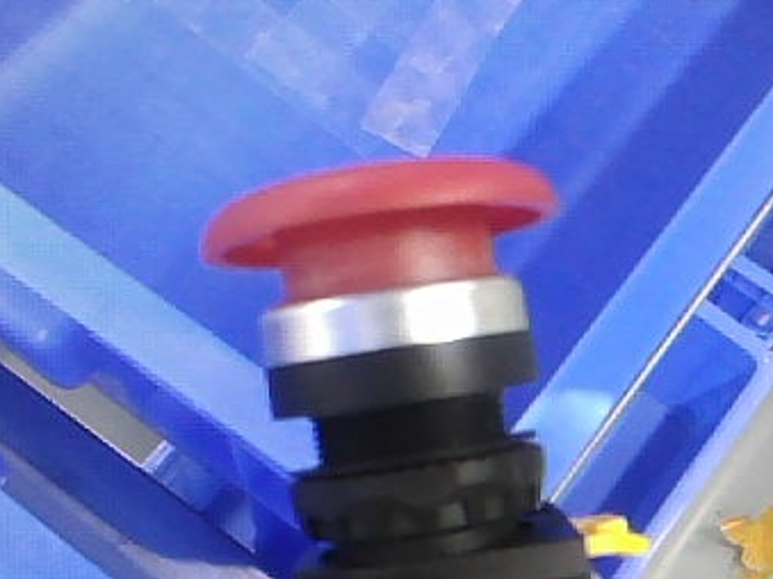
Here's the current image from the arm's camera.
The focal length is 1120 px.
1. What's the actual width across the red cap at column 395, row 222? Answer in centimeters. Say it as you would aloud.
one centimetre
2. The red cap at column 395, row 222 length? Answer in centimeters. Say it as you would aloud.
four centimetres
